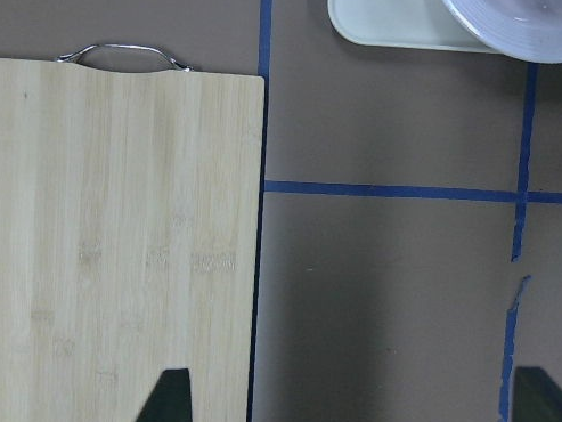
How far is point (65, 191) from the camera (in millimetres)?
462

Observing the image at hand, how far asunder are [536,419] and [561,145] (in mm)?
408

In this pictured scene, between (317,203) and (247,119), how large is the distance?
3.83 inches

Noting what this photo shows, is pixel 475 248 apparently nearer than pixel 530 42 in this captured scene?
No

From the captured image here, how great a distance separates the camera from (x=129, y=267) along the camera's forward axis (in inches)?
18.45

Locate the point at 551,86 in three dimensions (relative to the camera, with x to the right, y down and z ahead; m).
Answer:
(0.246, -0.114, 0.468)

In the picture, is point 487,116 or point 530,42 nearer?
point 530,42

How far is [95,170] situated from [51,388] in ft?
0.64

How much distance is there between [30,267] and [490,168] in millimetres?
416

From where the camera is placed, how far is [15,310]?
47.3cm

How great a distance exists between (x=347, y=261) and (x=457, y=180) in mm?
125

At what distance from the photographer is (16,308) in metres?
0.47

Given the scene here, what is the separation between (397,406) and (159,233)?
0.27 metres

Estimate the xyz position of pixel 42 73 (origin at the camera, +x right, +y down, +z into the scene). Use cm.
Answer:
(-20.1, -11.6, 45.3)

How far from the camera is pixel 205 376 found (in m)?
0.48

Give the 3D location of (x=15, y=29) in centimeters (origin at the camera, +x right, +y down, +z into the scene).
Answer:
(-22.7, -15.6, 45.8)

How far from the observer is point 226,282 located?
47.1 cm

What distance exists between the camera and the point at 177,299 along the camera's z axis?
472 millimetres

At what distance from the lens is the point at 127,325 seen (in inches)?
18.67

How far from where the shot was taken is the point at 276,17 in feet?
1.50

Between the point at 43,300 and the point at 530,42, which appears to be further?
the point at 43,300
